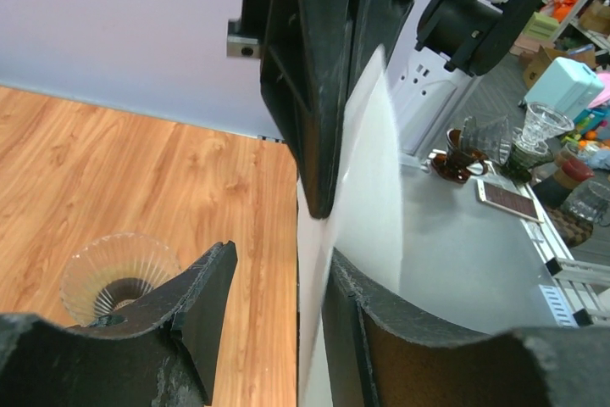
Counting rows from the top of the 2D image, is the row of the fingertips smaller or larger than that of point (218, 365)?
smaller

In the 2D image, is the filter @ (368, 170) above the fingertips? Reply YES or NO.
YES

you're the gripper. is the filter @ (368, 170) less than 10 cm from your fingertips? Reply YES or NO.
YES

